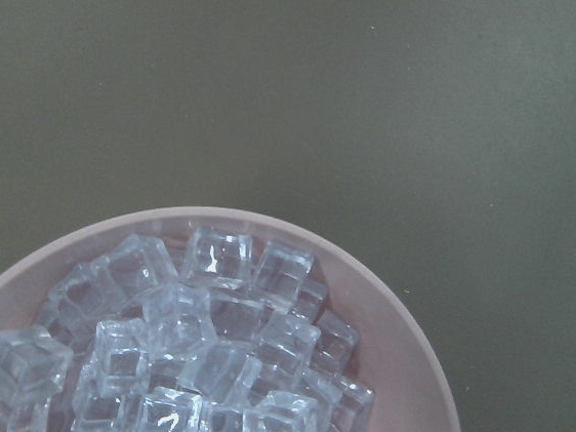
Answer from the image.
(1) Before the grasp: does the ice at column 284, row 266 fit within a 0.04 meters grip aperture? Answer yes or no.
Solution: Yes.
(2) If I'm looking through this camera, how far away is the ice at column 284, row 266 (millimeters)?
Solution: 194 millimeters.
